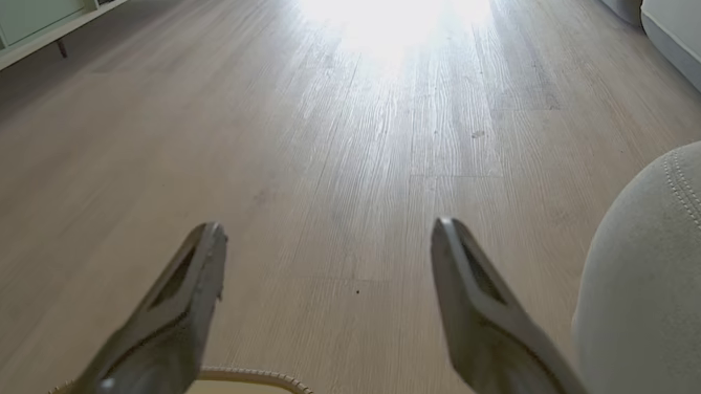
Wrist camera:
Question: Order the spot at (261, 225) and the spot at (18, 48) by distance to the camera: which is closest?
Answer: the spot at (261, 225)

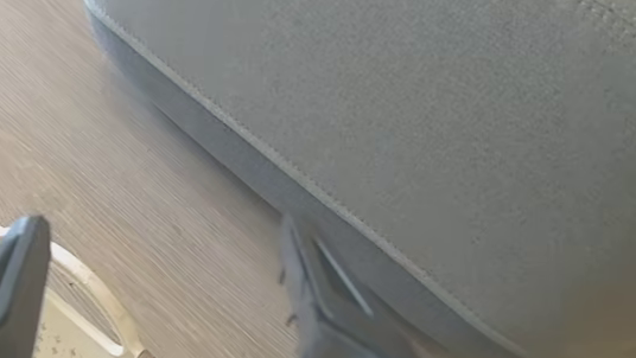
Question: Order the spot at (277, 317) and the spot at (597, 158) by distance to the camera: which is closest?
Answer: the spot at (597, 158)

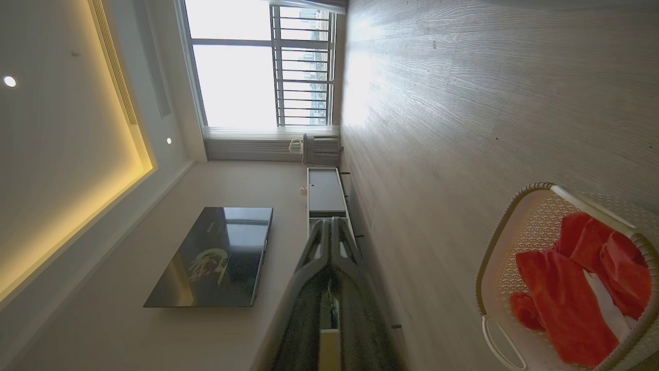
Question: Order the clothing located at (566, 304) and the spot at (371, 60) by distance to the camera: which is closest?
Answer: the clothing located at (566, 304)

